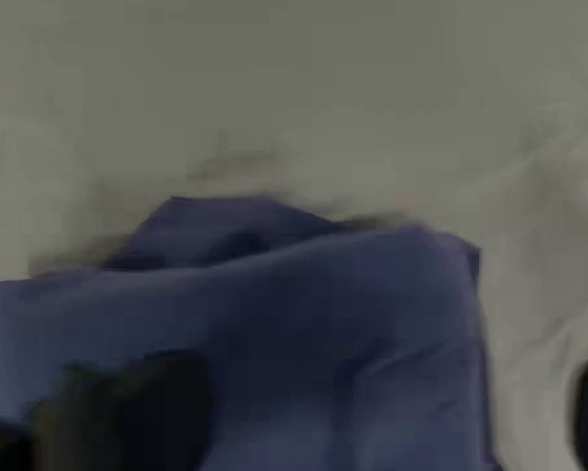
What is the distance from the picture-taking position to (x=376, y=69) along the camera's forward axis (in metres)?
0.21

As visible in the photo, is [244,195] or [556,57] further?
[556,57]

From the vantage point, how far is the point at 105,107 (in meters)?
0.18

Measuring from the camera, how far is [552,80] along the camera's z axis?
23.6cm

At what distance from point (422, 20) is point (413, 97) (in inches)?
3.28

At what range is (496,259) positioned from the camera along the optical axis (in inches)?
7.25

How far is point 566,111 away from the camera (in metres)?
0.23

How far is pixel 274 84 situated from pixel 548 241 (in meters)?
0.19

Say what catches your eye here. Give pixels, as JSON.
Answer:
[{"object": "shirt", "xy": [277, 336]}]

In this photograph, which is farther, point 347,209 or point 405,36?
point 405,36

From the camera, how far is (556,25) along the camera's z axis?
0.27 metres

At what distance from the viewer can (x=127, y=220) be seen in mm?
163

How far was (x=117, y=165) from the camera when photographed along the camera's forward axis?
17.0cm

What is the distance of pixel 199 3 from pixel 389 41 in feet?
0.43

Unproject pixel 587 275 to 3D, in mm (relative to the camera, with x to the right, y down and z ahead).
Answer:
(183, 32, 185)

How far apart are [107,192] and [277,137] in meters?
0.09

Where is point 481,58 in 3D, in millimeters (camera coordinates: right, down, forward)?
(134, -132, 228)
